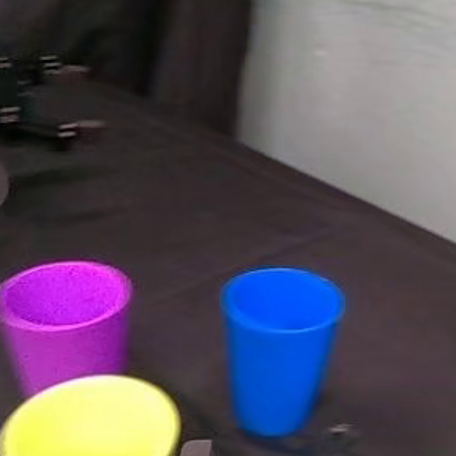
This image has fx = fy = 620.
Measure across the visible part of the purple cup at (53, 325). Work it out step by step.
True span ≈ 6.2 cm
Edges: (3, 338), (129, 306)
Apparent span = √((129 − 3)² + (338 − 306)²) = 130 px
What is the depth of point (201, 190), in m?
0.65
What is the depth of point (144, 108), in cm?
87.9
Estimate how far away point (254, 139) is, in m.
1.19
